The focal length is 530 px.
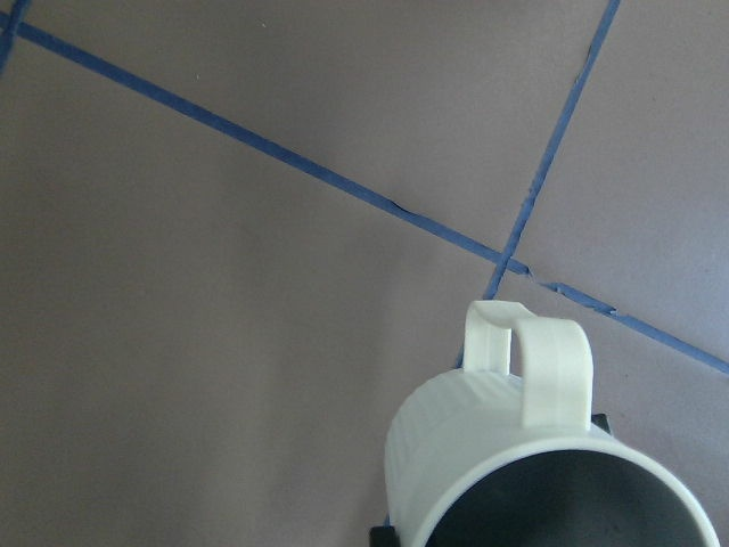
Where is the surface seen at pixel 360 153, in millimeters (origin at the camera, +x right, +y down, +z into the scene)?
(-4, -98, 420)

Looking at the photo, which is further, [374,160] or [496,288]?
[496,288]

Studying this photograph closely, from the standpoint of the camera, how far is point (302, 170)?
412mm

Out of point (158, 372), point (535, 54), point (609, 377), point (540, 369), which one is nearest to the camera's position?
point (540, 369)

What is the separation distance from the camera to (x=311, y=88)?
0.406 metres

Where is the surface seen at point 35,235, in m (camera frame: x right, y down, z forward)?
(-0.234, -0.029, 0.376)

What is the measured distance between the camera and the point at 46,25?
361 millimetres

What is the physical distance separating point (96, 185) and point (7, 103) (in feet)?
0.253

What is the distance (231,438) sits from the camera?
1.392ft

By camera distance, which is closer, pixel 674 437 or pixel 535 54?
pixel 535 54

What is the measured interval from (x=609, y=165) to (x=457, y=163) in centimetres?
14.5

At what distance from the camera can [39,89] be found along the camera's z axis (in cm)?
36.5

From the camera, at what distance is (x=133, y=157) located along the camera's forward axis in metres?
0.384

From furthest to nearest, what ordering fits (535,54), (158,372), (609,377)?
(609,377) → (535,54) → (158,372)

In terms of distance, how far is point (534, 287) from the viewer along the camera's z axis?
0.469 metres

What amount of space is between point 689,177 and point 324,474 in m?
0.427

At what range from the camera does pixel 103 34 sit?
14.55 inches

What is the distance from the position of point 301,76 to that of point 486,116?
0.155m

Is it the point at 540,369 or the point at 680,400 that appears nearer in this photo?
the point at 540,369

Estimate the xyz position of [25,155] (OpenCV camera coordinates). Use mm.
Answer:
(-237, -85, 369)

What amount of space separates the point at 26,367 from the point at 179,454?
128mm

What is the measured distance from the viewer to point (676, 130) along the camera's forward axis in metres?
0.481

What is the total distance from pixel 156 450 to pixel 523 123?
0.399m
